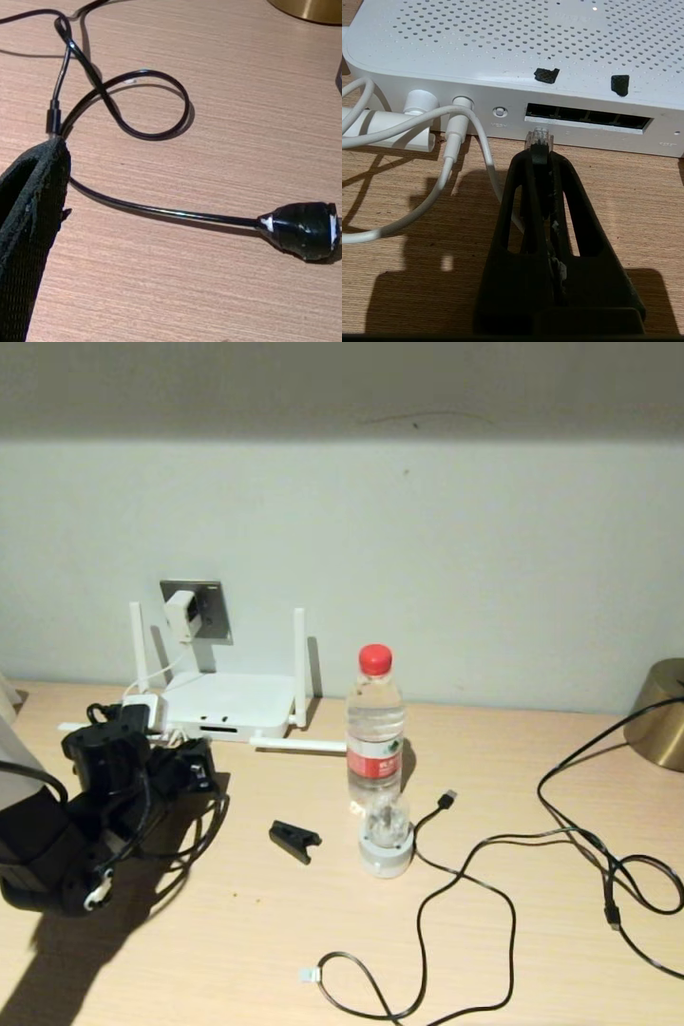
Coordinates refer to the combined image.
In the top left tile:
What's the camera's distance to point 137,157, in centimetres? 35.6
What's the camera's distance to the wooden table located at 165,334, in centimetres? 26.4
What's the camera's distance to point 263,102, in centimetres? 40.4
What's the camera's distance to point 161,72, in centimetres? 41.6
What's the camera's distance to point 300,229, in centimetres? 29.5
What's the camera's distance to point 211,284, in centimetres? 28.7
